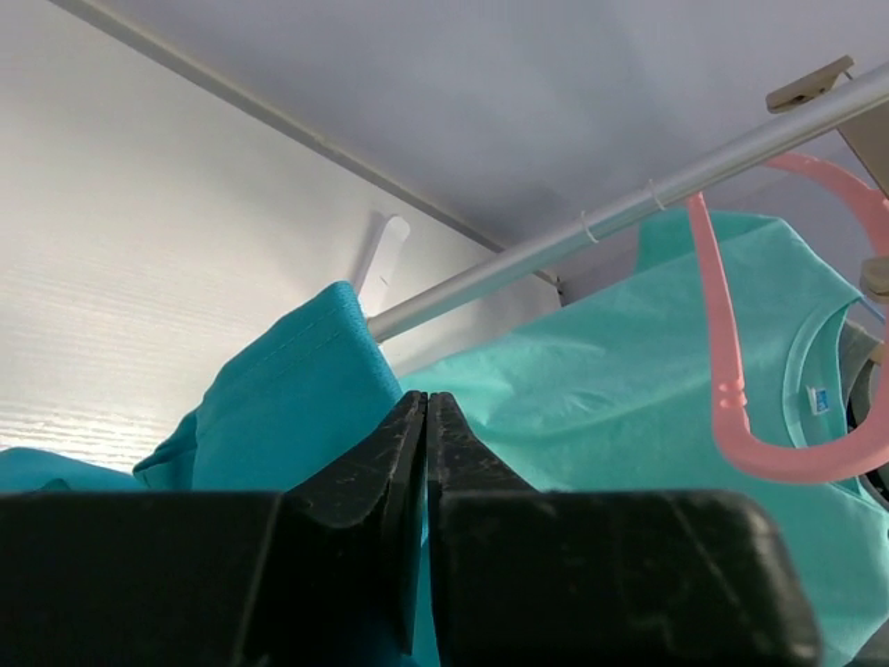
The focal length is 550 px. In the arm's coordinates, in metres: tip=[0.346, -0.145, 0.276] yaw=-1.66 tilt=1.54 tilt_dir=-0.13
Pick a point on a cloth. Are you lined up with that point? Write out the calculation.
Cloth: pixel (591, 399)
Spot straight below the gripper: (77, 567)
Gap right in the image ≈ 0.367 m
Gap up in the image ≈ 0.207 m
Image right, in the arm's axes = (cos(yaw), sin(yaw)) = (cos(-1.66), sin(-1.66)) = (-0.089, -0.996)
Image up, in the arm's axes = (-sin(yaw), cos(yaw)) = (0.996, -0.089)
Move = gap right · image right + gap up · image up = 0.367 · (-0.089, -0.996) + 0.207 · (0.996, -0.089) = (0.174, -0.384) m
Goal = tip + move = (0.346, -0.145) + (0.174, -0.384) = (0.520, -0.529) m
Length of the move = √(0.174² + (-0.384)²) = 0.422 m
Lined up (within 0.02 m)? 0.422 ≥ 0.02, so no
